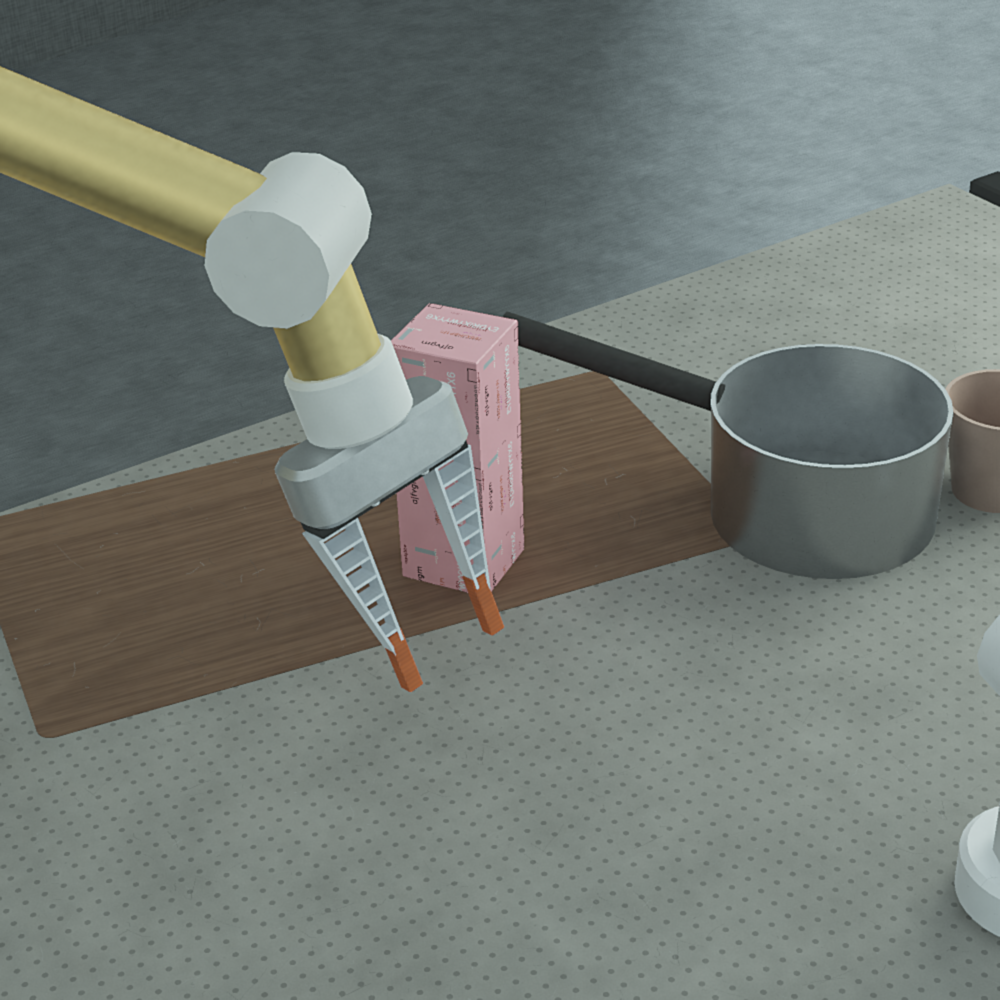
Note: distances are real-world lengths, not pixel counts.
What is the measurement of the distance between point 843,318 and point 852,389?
0.765 ft

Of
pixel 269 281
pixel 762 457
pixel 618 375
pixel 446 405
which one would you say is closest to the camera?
pixel 269 281

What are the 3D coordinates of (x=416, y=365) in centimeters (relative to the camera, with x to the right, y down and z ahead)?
(-5.5, -8.8, 125.6)

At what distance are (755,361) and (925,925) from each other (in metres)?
0.488

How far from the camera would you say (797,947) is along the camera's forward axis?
106.2 centimetres

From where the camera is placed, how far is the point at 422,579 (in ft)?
4.449

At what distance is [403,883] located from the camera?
1113 millimetres

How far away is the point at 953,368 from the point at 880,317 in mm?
102

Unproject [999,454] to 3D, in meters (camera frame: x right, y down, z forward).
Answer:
(0.358, -0.033, 1.369)

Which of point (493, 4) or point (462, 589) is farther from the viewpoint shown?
point (493, 4)

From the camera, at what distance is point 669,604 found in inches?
52.26

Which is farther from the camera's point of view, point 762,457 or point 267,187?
point 762,457

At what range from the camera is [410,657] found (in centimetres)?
108.3

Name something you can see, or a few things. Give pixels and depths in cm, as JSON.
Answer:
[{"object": "box", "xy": [493, 438], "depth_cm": 128.7}]

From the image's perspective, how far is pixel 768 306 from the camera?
5.519 ft

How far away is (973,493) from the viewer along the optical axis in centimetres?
140.3

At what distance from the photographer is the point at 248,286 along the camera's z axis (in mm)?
962

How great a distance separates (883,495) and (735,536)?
11.6 centimetres
